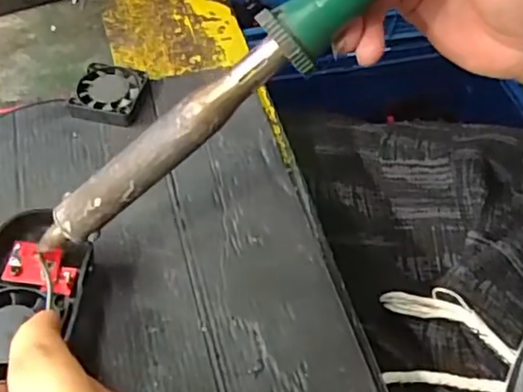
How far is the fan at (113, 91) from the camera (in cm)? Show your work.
Endpoints: (76, 86), (142, 100)
Actual size ~ 4.2 cm
Size in pixels = sqrt((142 - 76)**2 + (100 - 86)**2) = 67 px
Focal length ~ 600 px
Distance = focal length * actual size / size in pixels = 600 * 4.2 / 67 = 37.6 cm
